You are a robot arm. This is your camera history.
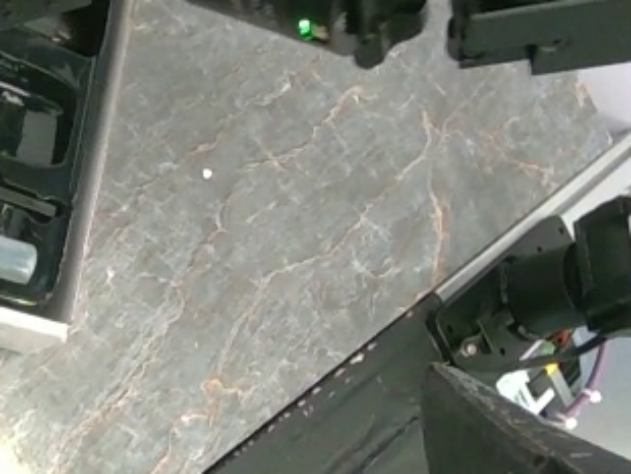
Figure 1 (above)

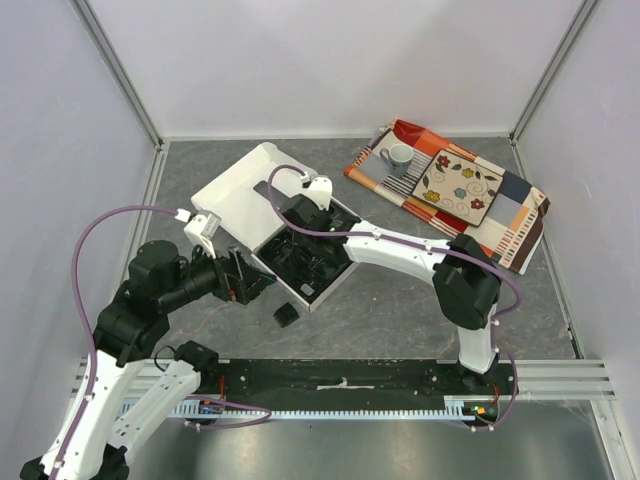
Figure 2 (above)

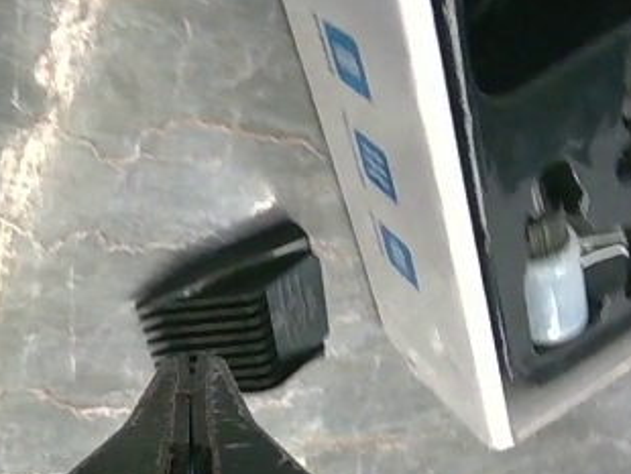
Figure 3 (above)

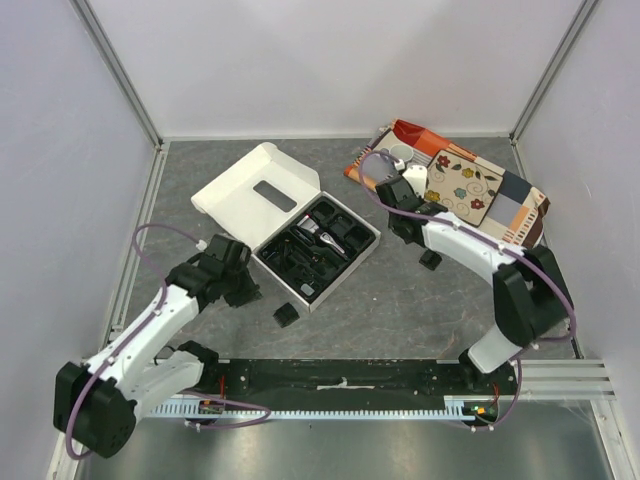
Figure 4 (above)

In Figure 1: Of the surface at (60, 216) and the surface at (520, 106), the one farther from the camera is the surface at (520, 106).
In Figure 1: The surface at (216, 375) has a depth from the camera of 466 millimeters.
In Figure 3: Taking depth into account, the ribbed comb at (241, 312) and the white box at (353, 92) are 71 millimeters apart.
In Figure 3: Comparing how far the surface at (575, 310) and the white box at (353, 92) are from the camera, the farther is the surface at (575, 310).
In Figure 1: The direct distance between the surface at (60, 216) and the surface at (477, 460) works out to 292 millimeters.
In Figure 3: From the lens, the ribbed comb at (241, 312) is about 222 millimeters away.
